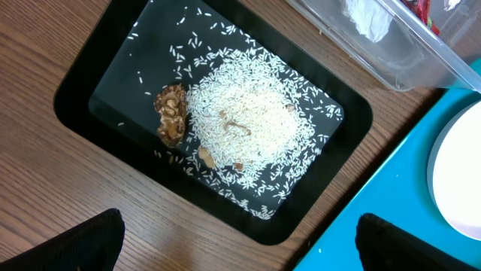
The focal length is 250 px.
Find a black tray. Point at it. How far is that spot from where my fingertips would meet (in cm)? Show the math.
Where the fingertips would meet: at (238, 222), depth ≈ 9.5 cm
Black tray: at (98, 83), depth ≈ 25.6 cm
Ahead = object depth − fingertip depth = 25.6 − 9.5 = 16.1 cm
Right of the fingertips ≈ -15.0 cm
Down from the fingertips ≈ -9.0 cm
Distance = √(ahead² + right² + down²) = √(16.1² + (-15.0)² + (-9.0)²) = 23.8 cm
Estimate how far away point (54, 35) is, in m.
0.246
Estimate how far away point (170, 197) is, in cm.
28.6
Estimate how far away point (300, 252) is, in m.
0.313
